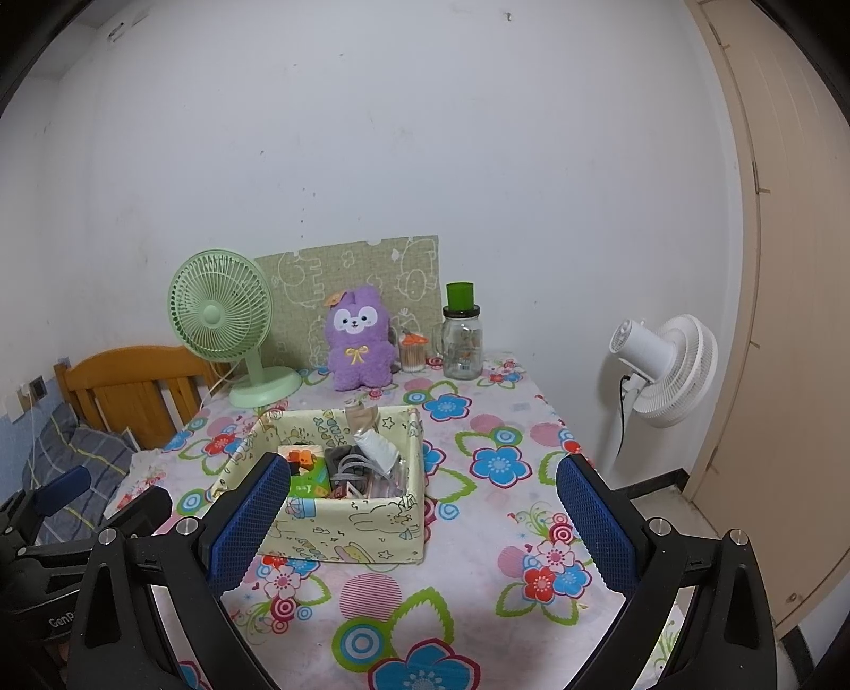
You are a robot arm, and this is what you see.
**Seen in the photo, is the white floor fan positioned left or right of the purple plush rabbit?**
right

**Compared with the white floor fan, which side is the box at pixel (370, 530) on in the image, left or right?**
left

**In camera depth, does carrying the white floor fan to the box at pixel (370, 530) take it farther from the lens or closer to the lens?**
closer

